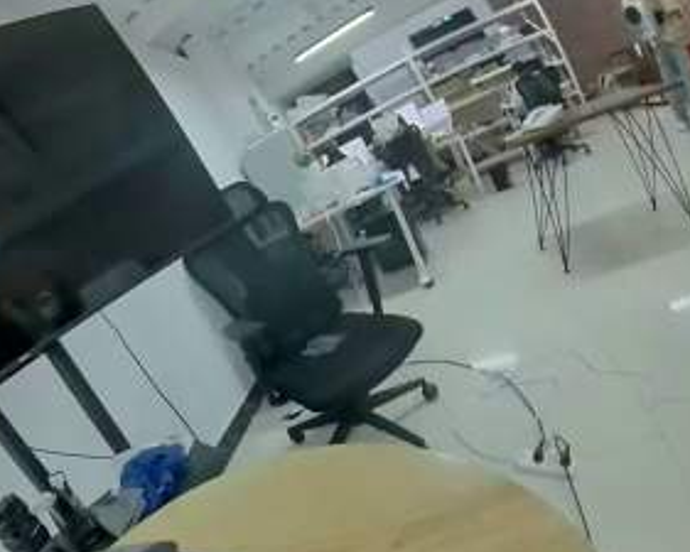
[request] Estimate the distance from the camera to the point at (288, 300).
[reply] 146 centimeters
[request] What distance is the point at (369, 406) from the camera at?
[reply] 143 centimeters
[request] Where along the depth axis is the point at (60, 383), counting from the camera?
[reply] 91 centimeters
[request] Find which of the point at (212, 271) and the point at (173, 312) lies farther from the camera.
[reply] The point at (173, 312)
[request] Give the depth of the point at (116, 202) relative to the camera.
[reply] 68 centimeters
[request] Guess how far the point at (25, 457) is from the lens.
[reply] 50 centimeters
